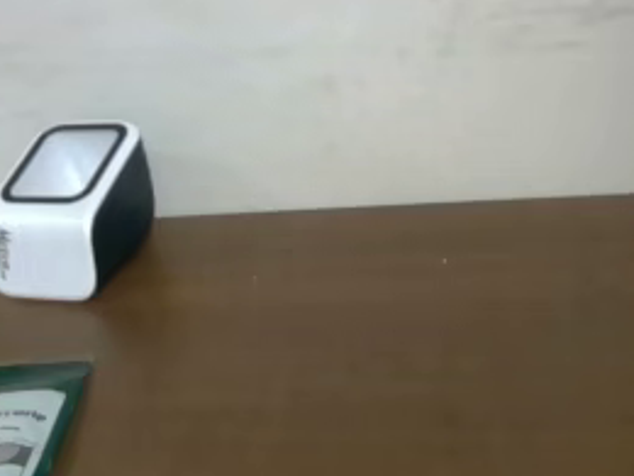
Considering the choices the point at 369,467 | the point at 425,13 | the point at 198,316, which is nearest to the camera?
the point at 369,467

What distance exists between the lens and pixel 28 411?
399mm

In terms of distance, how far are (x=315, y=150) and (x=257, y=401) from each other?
26.1 centimetres

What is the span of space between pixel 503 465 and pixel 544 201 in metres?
0.302

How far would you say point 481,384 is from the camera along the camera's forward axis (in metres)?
0.407

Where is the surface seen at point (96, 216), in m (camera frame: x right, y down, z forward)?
(-0.145, -0.014, 0.522)

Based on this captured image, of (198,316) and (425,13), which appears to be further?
(425,13)

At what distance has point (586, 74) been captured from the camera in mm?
574

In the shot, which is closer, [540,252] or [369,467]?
[369,467]

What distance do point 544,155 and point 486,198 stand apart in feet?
0.178

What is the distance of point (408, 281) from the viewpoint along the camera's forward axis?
514 mm

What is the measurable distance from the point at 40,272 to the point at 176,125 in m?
0.162

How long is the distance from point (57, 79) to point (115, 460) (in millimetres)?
348

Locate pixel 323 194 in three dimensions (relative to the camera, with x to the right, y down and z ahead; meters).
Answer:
(0.005, -0.034, 0.637)

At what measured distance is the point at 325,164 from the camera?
0.625 meters

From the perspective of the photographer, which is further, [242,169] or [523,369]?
[242,169]

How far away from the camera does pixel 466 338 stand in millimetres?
449

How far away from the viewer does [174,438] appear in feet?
1.283

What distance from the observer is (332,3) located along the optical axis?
573mm

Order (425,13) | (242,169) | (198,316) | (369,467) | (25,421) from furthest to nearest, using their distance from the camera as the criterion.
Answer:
(242,169), (425,13), (198,316), (25,421), (369,467)

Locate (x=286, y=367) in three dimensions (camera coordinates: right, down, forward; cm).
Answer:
(-1.7, 7.3, 43.9)

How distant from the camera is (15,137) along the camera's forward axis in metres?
0.646
